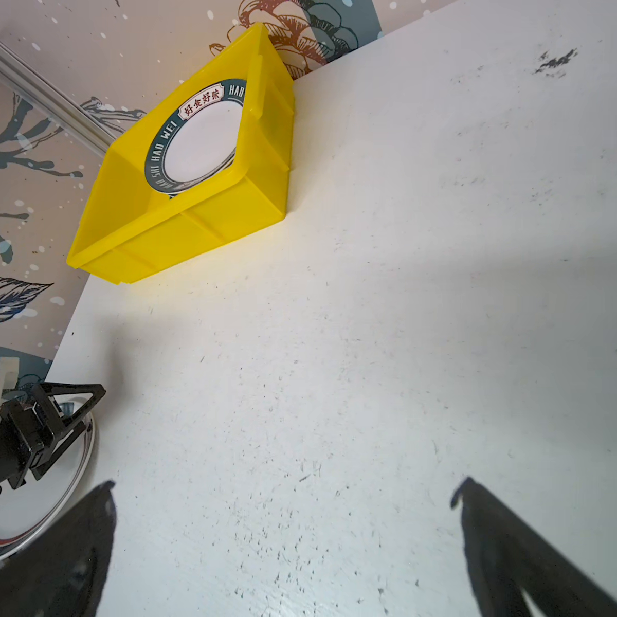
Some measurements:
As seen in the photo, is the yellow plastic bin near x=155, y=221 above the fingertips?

Yes.

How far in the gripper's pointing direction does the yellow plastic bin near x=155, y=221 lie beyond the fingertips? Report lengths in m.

Estimated 0.356 metres.

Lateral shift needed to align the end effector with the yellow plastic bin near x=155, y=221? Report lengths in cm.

For the yellow plastic bin near x=155, y=221: 15.8 centimetres to the left.

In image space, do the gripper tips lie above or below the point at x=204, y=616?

The gripper tips appear above the point at x=204, y=616 in the picture.

